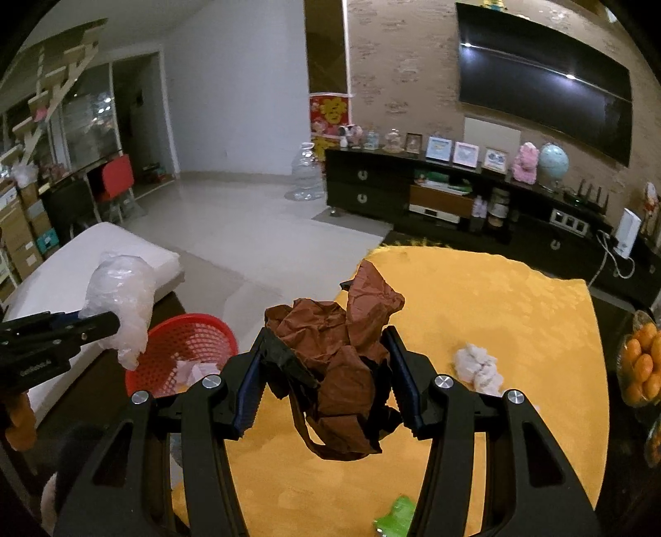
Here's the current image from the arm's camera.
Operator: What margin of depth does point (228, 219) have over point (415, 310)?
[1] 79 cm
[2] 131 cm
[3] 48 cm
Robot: 2
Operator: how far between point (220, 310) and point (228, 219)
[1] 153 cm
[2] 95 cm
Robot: 2
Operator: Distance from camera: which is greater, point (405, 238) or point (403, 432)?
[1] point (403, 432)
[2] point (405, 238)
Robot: 2
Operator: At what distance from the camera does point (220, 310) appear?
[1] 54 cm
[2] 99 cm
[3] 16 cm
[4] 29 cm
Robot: 2
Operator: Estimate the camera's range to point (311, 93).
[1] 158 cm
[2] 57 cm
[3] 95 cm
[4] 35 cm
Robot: 1
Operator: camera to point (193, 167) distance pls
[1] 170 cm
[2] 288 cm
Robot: 2
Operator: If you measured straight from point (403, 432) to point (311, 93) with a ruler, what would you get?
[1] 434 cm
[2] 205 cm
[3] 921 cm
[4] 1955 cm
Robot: 2
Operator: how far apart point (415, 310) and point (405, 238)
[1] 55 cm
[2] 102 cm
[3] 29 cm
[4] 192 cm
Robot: 2
